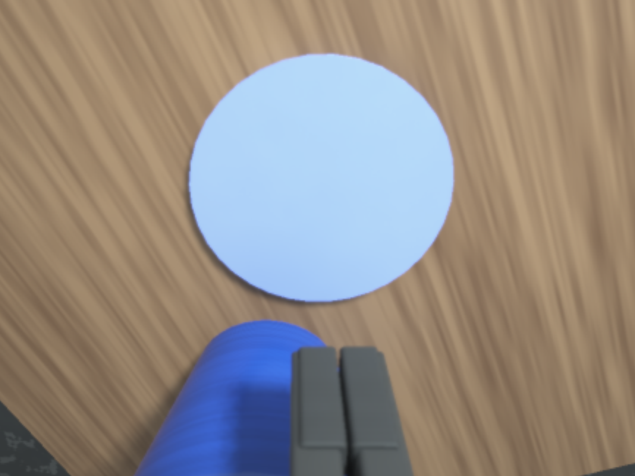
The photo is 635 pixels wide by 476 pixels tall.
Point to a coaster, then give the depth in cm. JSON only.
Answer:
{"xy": [321, 177], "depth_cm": 15.9}

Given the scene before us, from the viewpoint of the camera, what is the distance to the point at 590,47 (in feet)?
0.480

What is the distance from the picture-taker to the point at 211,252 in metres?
0.176

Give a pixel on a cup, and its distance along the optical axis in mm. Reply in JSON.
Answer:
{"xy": [213, 444], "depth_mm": 126}

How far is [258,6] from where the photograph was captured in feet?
0.445

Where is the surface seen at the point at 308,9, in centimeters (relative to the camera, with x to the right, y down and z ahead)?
(-0.3, -7.1, 13.7)

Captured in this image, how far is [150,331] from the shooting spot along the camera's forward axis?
7.58 inches

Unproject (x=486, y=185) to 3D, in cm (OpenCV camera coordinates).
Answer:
(6.0, -1.9, 16.7)

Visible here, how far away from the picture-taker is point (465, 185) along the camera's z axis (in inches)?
6.56

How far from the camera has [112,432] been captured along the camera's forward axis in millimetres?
220

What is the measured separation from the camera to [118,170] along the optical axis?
0.158 meters

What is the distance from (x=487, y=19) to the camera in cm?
14.1
